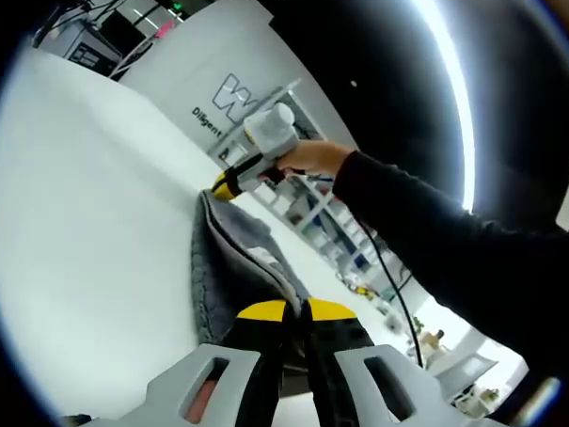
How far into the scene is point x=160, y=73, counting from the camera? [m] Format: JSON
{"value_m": 1.72}

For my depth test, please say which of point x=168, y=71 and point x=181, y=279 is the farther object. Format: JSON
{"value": "point x=168, y=71"}

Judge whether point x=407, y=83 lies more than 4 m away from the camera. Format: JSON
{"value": false}

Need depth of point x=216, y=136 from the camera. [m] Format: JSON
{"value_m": 2.43}

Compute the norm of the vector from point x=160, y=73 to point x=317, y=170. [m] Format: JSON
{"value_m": 2.78}

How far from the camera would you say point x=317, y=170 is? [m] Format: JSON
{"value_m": 0.32}

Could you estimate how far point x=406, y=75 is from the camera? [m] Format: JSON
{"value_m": 1.63}

